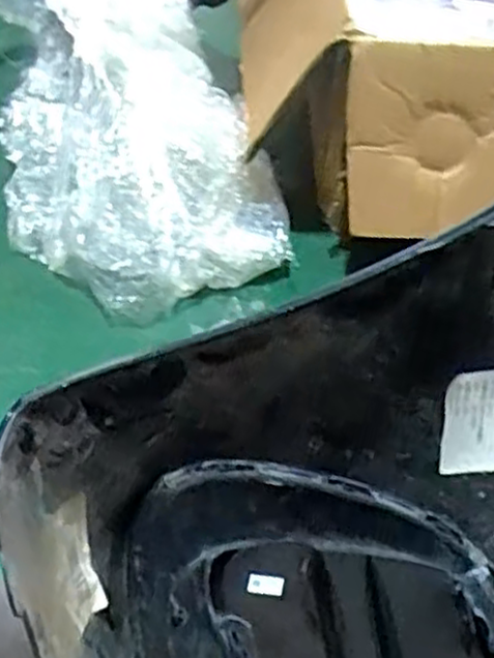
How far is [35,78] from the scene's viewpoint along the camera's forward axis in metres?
1.267

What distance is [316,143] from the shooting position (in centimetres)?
105.7

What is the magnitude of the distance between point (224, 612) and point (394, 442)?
6.33 inches

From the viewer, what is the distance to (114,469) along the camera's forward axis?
0.458 m

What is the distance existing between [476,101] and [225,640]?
67.9 cm

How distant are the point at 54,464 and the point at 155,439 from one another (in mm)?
63

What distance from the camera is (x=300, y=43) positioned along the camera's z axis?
3.732 feet

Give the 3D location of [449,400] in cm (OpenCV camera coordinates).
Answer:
(13.5, 4.8, 51.2)

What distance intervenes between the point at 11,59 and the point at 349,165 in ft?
2.234

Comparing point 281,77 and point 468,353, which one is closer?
point 468,353

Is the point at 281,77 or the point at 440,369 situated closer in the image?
the point at 440,369

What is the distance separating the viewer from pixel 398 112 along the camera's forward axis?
37.14 inches

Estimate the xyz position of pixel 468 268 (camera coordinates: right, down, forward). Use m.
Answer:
(0.131, -0.036, 0.456)

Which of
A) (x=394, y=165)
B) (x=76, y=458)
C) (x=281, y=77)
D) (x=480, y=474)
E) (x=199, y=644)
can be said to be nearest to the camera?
(x=76, y=458)

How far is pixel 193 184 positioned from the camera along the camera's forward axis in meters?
0.988

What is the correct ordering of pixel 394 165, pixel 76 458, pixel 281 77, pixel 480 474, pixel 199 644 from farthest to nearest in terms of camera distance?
pixel 281 77 > pixel 394 165 > pixel 480 474 > pixel 199 644 > pixel 76 458

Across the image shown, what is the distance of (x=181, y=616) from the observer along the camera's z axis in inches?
19.28

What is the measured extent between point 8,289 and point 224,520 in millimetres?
626

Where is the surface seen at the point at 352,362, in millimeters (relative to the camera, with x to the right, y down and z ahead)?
(67, 21, 490)

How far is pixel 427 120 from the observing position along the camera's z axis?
0.929 m

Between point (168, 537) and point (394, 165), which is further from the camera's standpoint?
point (394, 165)

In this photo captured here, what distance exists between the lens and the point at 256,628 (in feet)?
1.514

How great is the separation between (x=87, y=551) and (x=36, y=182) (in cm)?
77.2
